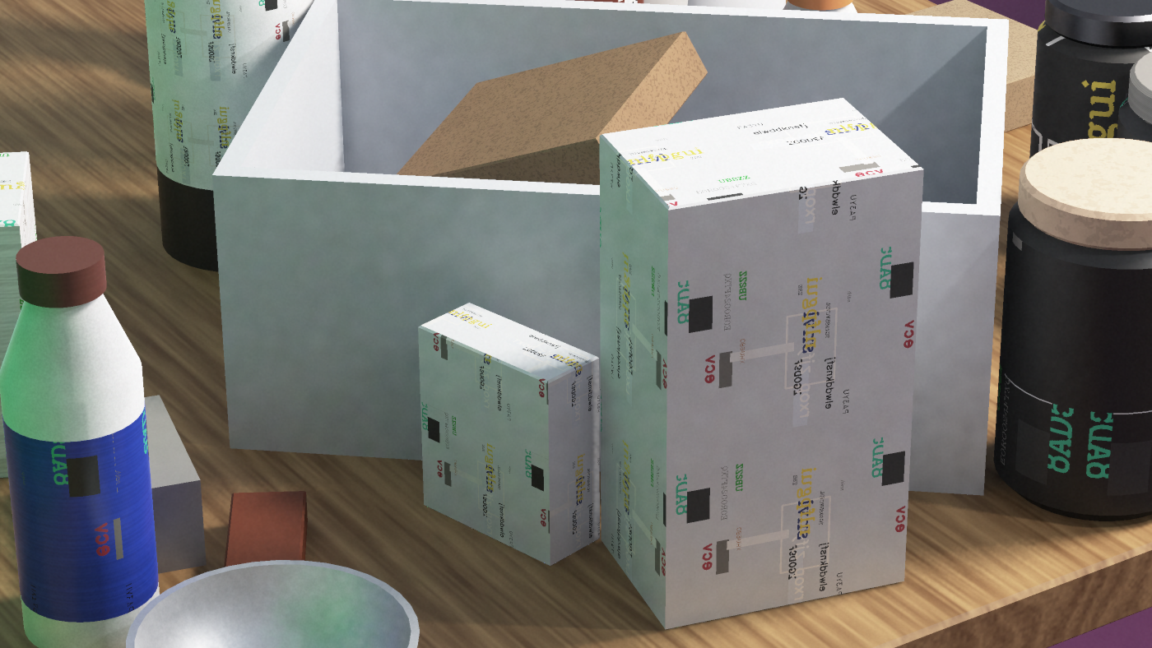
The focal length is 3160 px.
the spot at [1113, 30] z distance from camera: 1.366 metres.
Euclidean the bottle @ [76, 453]–the spot at [744, 226]: 0.243 metres.
lens-to-box @ [510, 432] distance: 1.171 metres.
